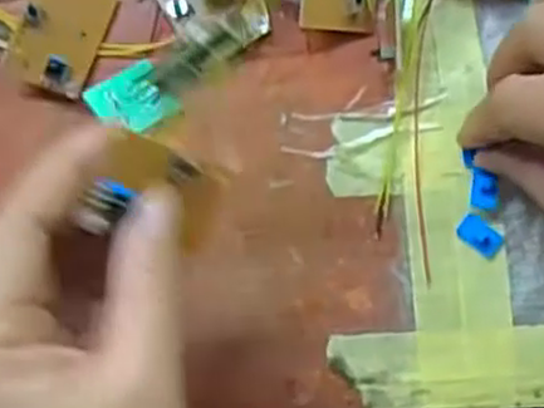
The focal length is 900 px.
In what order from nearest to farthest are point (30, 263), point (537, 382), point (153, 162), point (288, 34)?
1. point (30, 263)
2. point (153, 162)
3. point (537, 382)
4. point (288, 34)

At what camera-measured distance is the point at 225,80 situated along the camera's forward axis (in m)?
0.344

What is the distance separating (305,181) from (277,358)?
0.216 ft

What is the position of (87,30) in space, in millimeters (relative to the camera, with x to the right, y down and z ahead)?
(-72, -68, 355)

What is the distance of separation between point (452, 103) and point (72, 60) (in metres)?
0.147

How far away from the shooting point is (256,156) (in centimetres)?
33.8

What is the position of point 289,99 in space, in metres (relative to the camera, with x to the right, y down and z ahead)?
(0.007, -0.040, 0.342)

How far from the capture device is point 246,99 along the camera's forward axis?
1.124 feet

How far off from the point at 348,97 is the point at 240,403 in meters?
0.120

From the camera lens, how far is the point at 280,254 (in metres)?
0.332

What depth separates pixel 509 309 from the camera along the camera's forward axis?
314mm

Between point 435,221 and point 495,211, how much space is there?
0.022 m

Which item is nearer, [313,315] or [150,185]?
[150,185]

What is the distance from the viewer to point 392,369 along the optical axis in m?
0.320

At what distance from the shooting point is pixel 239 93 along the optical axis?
0.343m

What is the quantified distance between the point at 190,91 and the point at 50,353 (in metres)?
0.141

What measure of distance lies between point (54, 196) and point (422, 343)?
14.2 cm

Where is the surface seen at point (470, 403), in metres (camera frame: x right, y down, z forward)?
(0.070, 0.070, 0.313)

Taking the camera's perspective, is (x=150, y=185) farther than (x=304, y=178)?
No

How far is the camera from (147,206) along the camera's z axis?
0.859ft

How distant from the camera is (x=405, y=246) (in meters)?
0.325

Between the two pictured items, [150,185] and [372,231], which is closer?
[150,185]

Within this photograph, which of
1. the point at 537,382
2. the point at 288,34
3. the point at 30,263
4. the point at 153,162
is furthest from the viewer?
the point at 288,34
